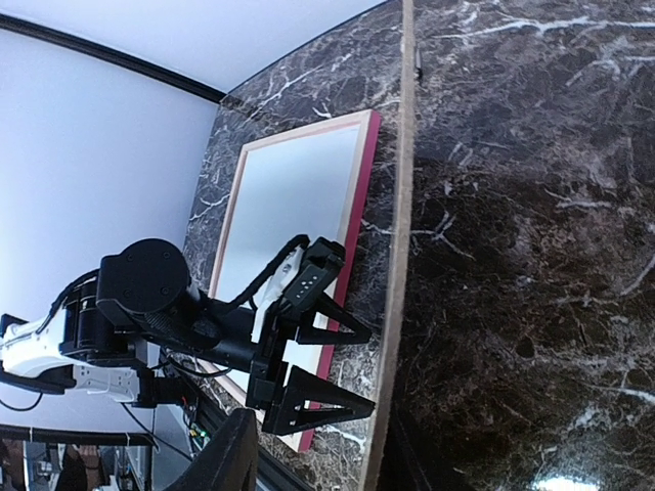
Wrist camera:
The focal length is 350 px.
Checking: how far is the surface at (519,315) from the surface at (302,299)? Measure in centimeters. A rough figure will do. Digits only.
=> 18
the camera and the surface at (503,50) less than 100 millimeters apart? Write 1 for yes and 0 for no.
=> 0
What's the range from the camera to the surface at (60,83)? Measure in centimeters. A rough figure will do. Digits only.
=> 66
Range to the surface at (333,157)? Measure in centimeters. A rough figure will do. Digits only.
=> 46
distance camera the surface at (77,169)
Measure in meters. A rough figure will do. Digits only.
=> 0.72
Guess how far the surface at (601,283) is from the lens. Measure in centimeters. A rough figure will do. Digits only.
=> 20
